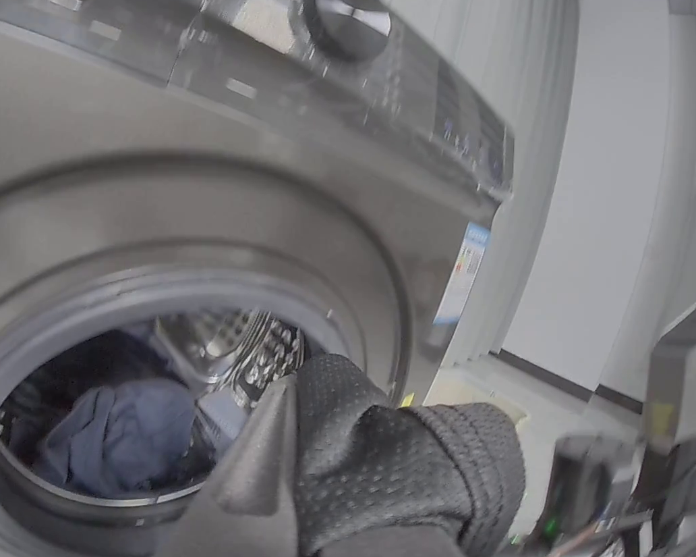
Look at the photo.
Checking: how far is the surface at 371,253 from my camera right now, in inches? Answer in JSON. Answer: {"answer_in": 11.1}
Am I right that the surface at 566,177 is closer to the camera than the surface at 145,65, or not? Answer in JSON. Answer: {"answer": false}
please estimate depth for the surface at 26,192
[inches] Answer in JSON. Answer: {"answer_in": 4.5}
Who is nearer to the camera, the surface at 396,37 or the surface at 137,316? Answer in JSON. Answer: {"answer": "surface at 137,316"}
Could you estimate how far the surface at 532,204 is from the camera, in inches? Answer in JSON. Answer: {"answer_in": 82.3}
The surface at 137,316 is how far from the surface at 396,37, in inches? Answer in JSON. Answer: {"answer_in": 9.8}
